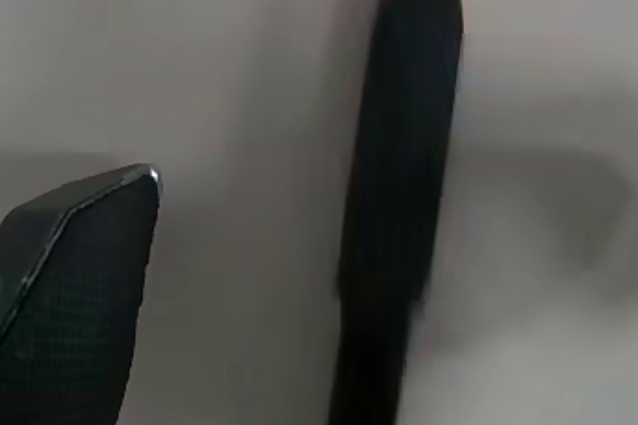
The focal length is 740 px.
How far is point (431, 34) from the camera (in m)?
0.099
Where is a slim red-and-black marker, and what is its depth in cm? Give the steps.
Position in the image: (399, 140)
Endpoints: (350, 180), (441, 194)
Size in the image = sqrt((441 - 350)^2 + (194 - 180)^2) = 92 px
Real size: about 1.3 cm
Depth = focal length * real size / size in the image = 740 * 1.3 / 92 = 10.5 cm
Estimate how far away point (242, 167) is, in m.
0.101
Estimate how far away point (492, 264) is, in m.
0.104
